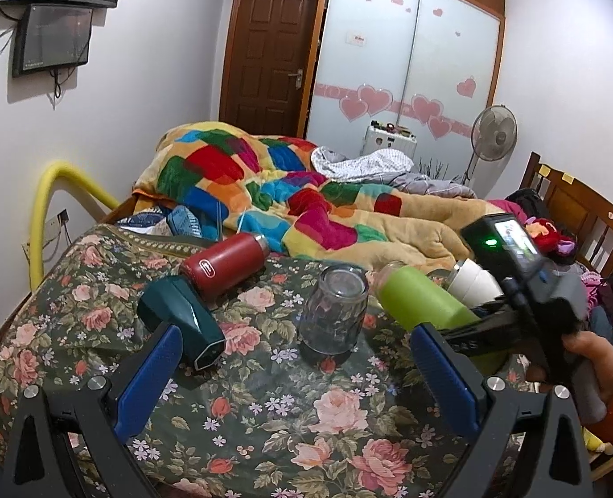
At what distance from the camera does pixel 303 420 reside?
226 mm

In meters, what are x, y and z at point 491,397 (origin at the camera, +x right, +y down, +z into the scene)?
(0.057, 0.046, 0.061)

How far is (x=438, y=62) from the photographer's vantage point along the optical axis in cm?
159.5

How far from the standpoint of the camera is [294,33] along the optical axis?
6.649 ft

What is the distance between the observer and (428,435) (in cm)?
21.7

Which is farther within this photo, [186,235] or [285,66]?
[285,66]

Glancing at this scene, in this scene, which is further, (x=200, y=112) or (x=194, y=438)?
(x=200, y=112)

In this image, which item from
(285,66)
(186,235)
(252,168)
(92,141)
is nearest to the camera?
(186,235)

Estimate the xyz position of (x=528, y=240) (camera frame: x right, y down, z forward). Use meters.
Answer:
(0.208, -0.007, 0.194)

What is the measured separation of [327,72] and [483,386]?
2.19m

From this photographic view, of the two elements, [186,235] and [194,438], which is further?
[186,235]

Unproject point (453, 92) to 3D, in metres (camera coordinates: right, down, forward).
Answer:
(1.189, -1.249, 1.703)

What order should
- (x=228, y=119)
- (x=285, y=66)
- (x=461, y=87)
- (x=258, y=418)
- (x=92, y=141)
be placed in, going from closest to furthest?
1. (x=258, y=418)
2. (x=92, y=141)
3. (x=461, y=87)
4. (x=285, y=66)
5. (x=228, y=119)

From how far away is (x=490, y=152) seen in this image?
1.48 metres

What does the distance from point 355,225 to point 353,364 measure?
479 mm

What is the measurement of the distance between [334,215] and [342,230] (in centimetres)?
6.7

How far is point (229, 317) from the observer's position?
0.32 meters

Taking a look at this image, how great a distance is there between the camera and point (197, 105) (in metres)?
2.16

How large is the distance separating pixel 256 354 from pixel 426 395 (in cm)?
20.0

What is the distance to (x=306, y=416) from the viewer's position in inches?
9.06

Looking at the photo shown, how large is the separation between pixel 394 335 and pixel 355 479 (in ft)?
0.62

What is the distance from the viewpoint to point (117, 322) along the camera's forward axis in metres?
0.31

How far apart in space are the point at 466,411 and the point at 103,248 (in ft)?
1.97
